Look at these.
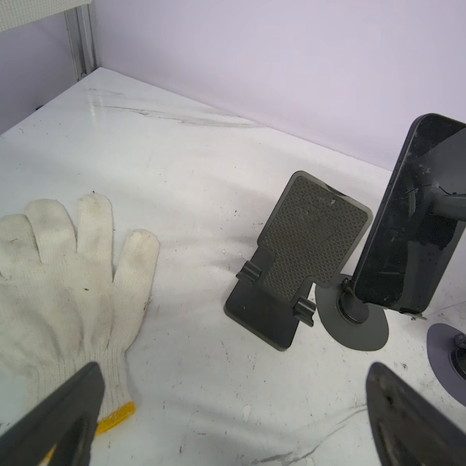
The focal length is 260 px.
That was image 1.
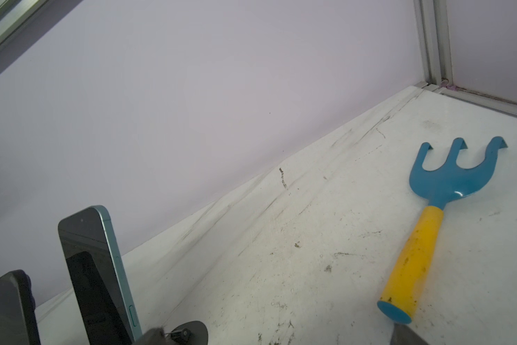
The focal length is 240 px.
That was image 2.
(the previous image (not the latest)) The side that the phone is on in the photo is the right.
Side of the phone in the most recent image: left.
